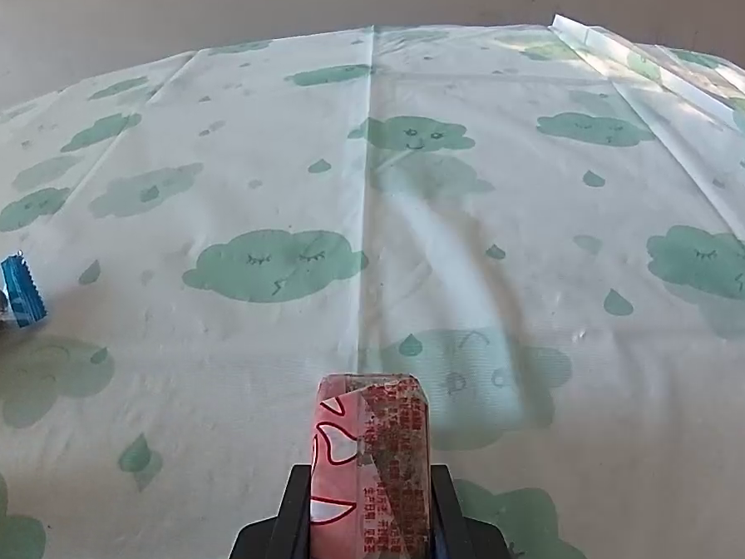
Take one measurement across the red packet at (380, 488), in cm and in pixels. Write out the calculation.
Actual span ≈ 2.3 cm
Opposite edges: (311, 487), (430, 489)
Span in the image = √((430 - 311)² + (489 - 487)²) = 119 px
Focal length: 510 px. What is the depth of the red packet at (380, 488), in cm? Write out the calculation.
Depth = focal length × actual span / span in the image = 510 × 2.3 / 119 = 9.9 cm
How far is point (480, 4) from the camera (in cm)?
88.5
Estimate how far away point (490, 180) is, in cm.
21.8
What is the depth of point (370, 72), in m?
0.326
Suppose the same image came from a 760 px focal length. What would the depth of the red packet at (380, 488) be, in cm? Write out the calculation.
Depth = focal length × actual span / span in the image = 760 × 2.3 / 119 = 14.7 cm
